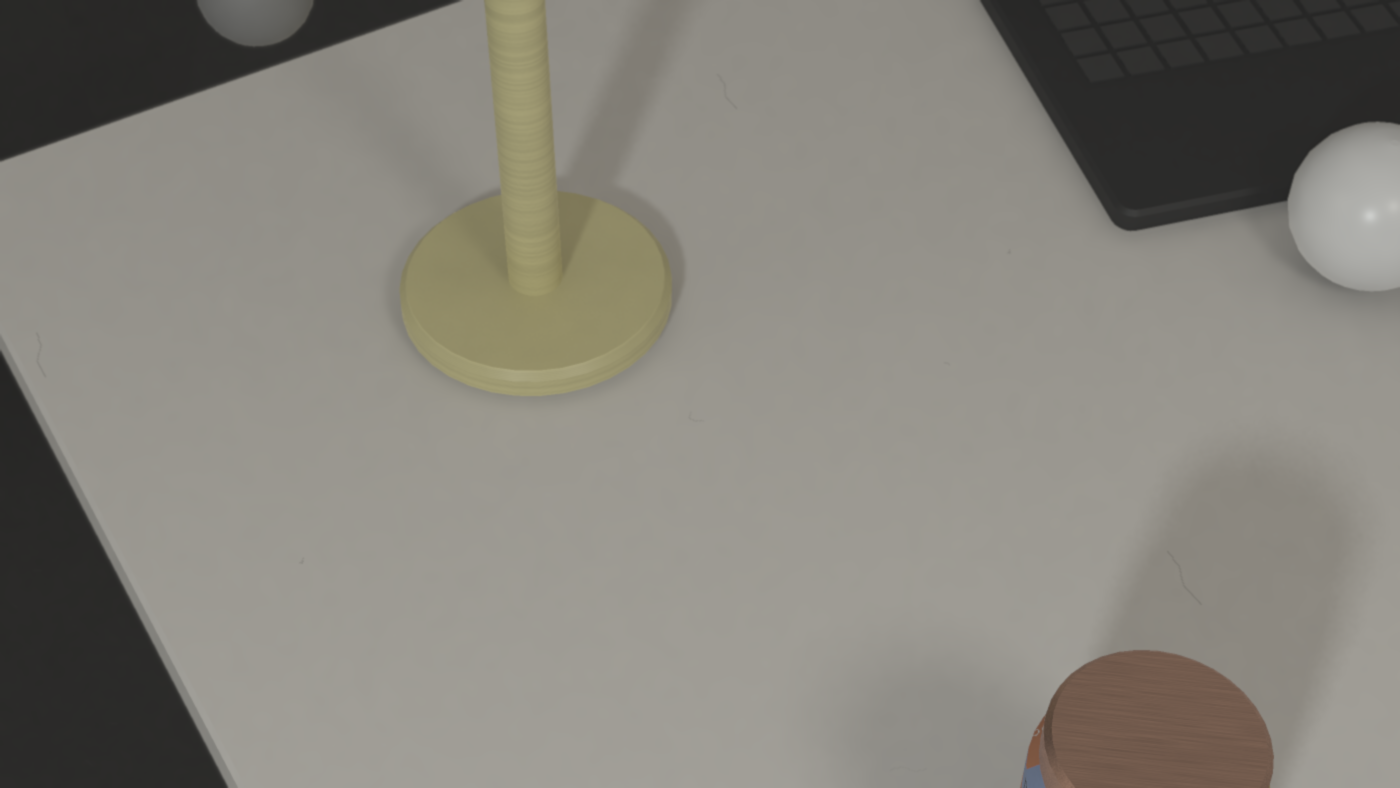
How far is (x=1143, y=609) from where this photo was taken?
759 mm

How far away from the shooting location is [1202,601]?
0.76 m

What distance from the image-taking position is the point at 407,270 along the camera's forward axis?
0.85 metres

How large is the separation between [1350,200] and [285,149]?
441 mm

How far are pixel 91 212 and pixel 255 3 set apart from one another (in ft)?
0.58

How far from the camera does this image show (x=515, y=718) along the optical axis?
72.8cm

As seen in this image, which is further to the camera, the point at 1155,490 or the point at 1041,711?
the point at 1155,490

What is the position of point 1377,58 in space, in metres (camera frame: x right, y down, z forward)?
(0.300, -0.148, 0.949)

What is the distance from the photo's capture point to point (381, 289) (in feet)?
2.84

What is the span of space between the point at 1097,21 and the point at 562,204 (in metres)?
0.27

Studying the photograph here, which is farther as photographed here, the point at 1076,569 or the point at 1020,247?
the point at 1020,247

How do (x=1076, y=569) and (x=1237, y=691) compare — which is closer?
(x=1237, y=691)

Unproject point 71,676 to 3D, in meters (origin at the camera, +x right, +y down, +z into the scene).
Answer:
(-0.468, 0.210, 1.596)

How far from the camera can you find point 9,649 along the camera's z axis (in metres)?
1.61

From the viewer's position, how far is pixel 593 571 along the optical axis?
2.526 feet

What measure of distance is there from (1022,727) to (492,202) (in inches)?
12.36

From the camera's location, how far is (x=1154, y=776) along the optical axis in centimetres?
58.3
